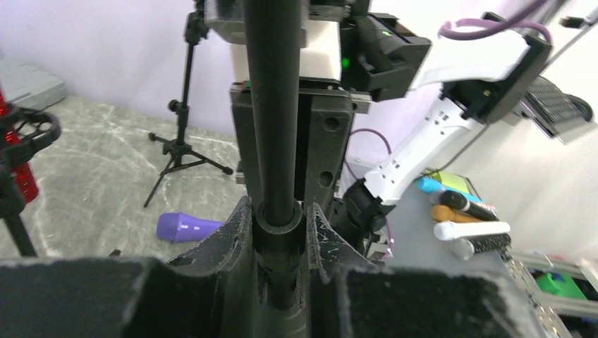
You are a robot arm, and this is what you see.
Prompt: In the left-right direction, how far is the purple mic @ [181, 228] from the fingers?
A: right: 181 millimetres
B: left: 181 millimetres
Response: B

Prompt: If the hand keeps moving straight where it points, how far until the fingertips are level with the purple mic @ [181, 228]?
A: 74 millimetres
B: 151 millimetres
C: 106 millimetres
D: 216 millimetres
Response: B

